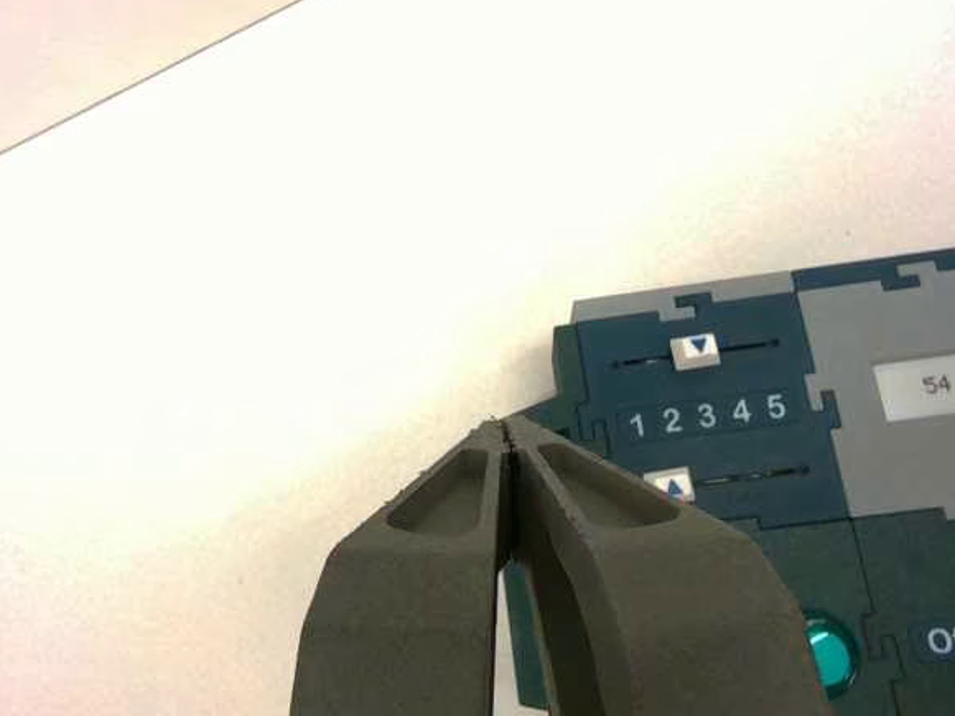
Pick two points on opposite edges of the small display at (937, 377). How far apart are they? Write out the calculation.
Real span: about 2.4 cm
Opposite edges: (935, 358), (943, 413)
Apparent span = sqrt((943 - 935)^2 + (413 - 358)^2) = 56 px
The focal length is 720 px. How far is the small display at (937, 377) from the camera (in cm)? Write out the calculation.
Distance = focal length * real span / apparent span = 720 * 2.4 / 56 = 30.9 cm
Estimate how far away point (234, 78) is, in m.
0.488
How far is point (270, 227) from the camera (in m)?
0.455
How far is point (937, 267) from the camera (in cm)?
31.6
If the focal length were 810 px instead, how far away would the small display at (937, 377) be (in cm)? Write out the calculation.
Distance = focal length * real span / apparent span = 810 * 2.4 / 56 = 34.7 cm
